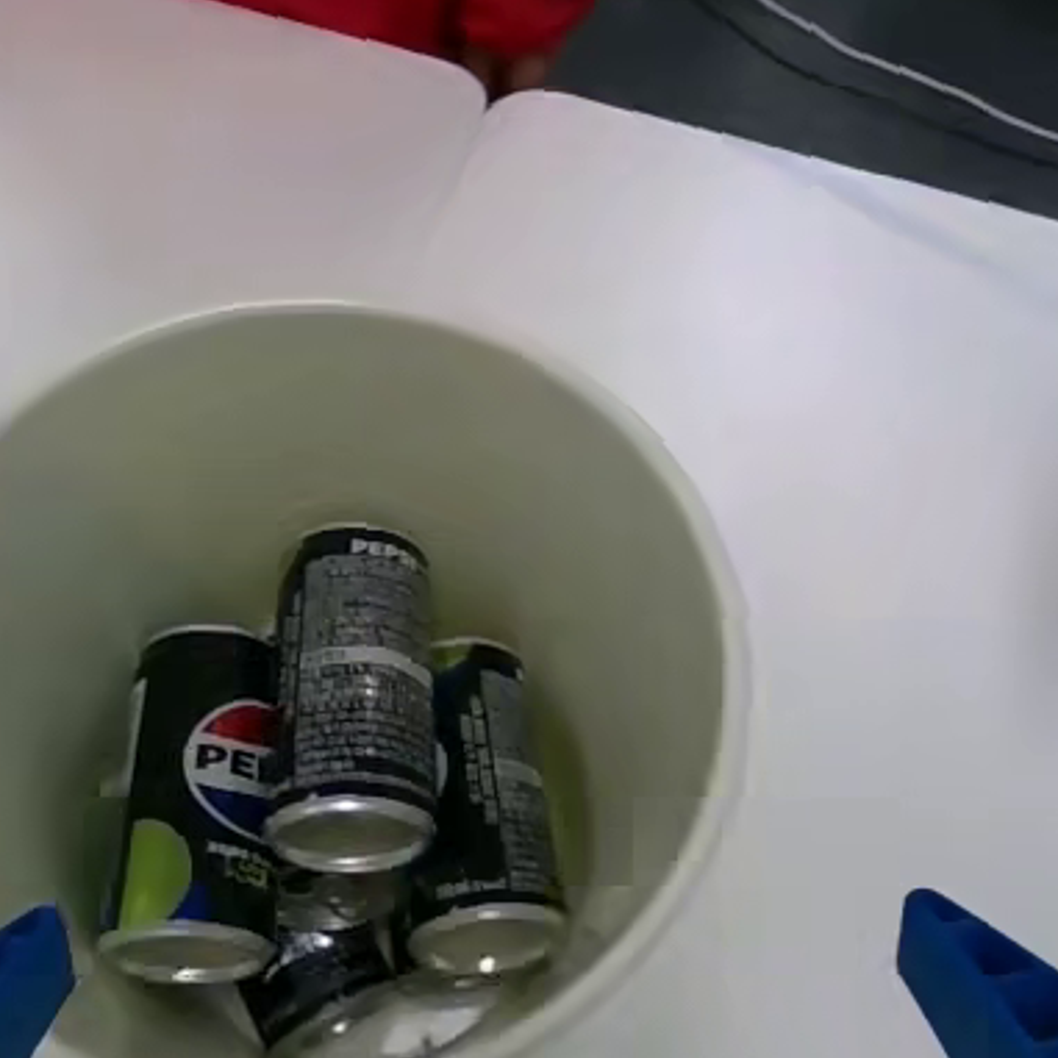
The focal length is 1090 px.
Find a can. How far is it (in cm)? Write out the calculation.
Pixel: (192, 876)
Edge pixels: (182, 981), (215, 624)
Span in pixels = sqrt((215 - 182)^2 + (981 - 624)^2) = 359 px
Actual span: about 11.1 cm
Depth = focal length * actual span / span in pixels = 1090 * 11.1 / 359 = 33.7 cm
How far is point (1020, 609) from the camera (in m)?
0.53
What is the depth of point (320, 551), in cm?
35.9
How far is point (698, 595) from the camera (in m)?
0.27
